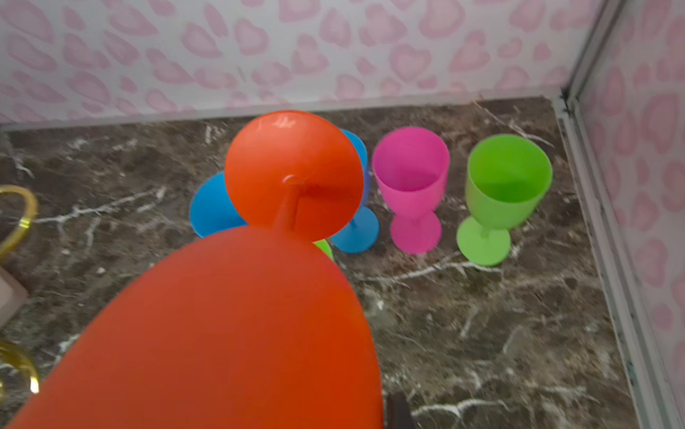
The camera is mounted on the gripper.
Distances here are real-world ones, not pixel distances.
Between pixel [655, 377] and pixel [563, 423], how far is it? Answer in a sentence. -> They're about 153 mm apart.
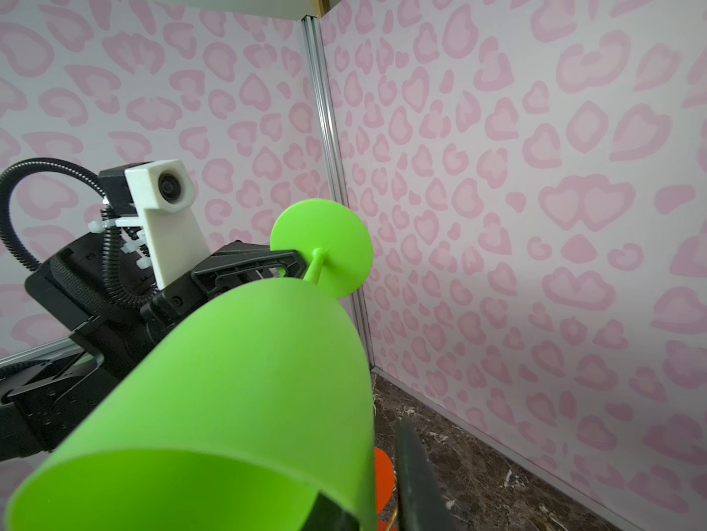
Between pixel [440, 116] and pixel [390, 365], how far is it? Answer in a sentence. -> They're about 683 mm apart.
